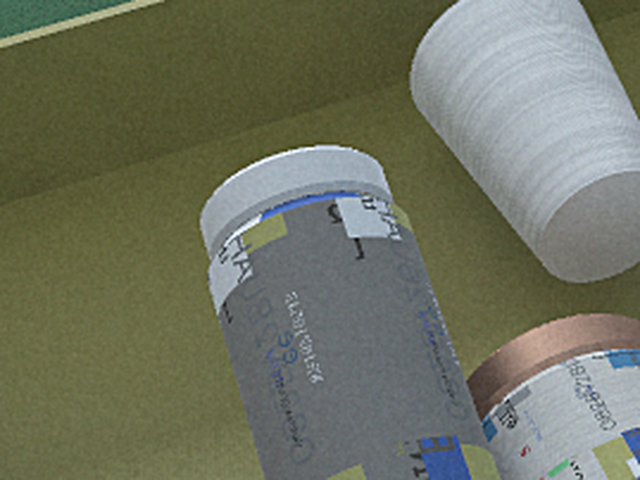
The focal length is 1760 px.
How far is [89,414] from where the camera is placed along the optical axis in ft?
1.954

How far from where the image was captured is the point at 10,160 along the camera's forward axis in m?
0.657

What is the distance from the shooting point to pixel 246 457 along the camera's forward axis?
1.889 ft

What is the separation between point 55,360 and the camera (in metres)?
0.614

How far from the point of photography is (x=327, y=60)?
67.3cm

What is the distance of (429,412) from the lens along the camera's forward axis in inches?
17.96

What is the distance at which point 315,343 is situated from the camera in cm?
46.4

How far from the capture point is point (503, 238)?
2.067 feet
